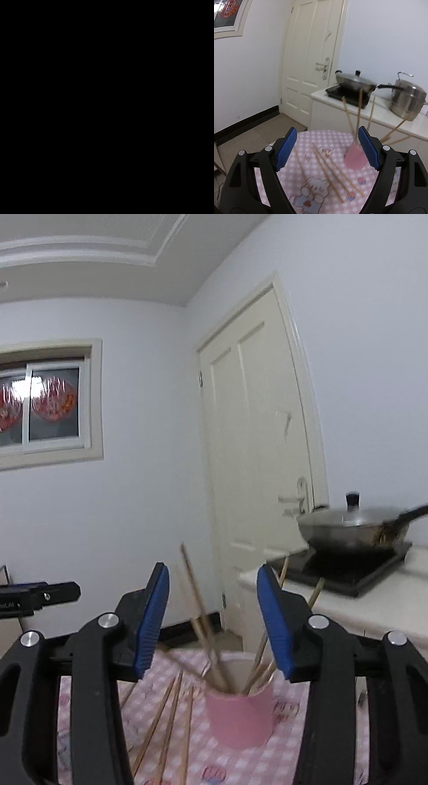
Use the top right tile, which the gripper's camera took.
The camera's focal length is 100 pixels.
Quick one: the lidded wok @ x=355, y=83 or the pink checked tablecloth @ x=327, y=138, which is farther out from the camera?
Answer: The lidded wok
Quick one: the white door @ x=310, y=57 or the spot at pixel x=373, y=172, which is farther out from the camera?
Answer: The white door @ x=310, y=57
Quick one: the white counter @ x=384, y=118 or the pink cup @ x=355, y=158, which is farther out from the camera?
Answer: The white counter
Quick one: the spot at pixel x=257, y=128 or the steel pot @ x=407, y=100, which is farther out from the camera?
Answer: The spot at pixel x=257, y=128
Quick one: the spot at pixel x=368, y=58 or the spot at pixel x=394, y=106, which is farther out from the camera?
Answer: The spot at pixel x=368, y=58
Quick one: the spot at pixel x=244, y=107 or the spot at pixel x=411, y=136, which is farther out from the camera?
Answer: The spot at pixel x=244, y=107
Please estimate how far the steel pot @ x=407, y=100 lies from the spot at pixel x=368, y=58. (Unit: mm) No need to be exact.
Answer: 544mm
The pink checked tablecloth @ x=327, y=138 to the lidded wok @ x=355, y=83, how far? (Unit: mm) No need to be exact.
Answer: 373mm
